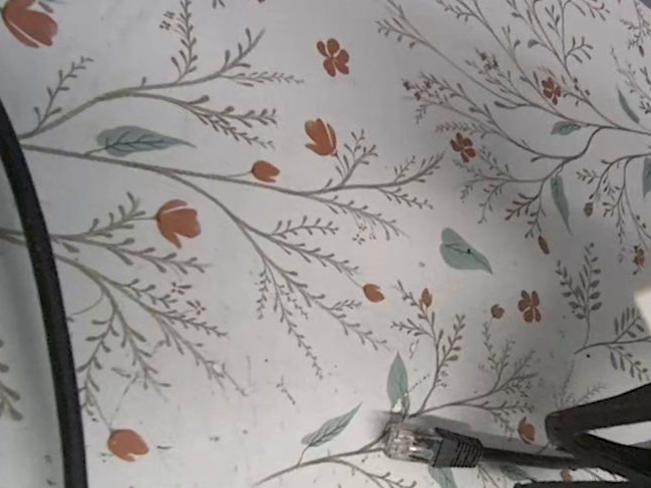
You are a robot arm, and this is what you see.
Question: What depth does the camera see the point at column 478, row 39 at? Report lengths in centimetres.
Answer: 37.3 centimetres

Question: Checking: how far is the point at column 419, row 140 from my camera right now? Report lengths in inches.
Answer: 12.9 inches

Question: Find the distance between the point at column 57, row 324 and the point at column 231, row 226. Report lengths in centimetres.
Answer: 7.5 centimetres

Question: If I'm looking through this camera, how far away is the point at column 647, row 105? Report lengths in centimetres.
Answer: 44.4 centimetres

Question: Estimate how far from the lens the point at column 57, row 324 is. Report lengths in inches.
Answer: 8.2 inches

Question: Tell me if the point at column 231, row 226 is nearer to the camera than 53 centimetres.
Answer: yep

